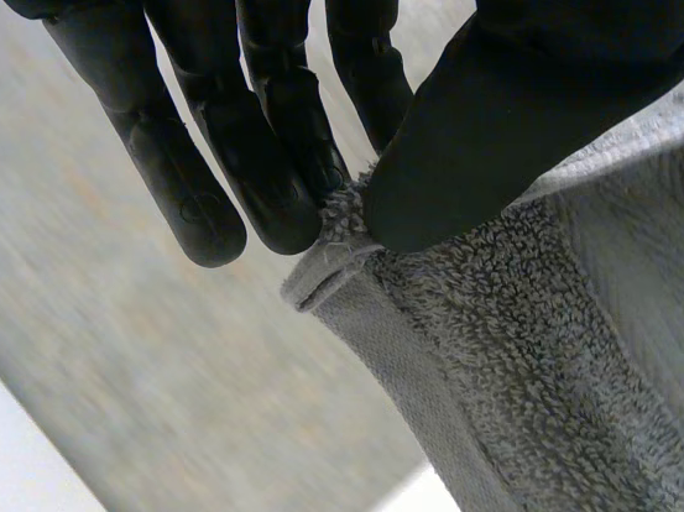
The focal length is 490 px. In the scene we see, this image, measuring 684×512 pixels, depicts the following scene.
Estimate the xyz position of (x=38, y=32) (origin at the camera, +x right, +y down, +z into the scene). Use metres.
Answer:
(-0.404, -0.298, 0.645)

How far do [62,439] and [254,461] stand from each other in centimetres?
24.9

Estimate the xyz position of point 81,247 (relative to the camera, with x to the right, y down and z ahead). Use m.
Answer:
(-0.345, -0.011, 0.640)

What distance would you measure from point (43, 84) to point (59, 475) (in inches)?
19.89

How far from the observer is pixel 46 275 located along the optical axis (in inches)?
24.79

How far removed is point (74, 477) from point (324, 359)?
35.5 cm

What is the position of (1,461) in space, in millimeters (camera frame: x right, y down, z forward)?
(-387, 235, 548)

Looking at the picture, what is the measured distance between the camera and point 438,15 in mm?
768

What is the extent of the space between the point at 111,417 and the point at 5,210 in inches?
11.88

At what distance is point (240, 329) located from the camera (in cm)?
67.6

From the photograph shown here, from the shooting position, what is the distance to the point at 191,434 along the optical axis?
65.5 centimetres

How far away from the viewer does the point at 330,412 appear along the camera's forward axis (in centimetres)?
69.5

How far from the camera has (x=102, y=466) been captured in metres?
0.630

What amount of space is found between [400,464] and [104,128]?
632mm

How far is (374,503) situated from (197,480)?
253 mm

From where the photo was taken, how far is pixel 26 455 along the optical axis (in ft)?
1.898

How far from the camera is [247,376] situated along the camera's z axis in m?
0.674

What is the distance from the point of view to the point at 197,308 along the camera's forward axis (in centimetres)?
66.6
